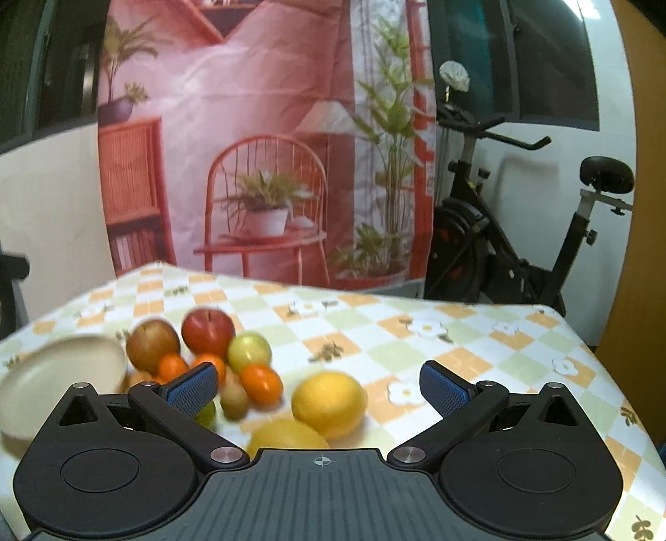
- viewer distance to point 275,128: 93.7 centimeters
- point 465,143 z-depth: 116.0 centimeters
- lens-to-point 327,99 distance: 96.2 centimeters
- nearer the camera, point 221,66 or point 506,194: point 221,66
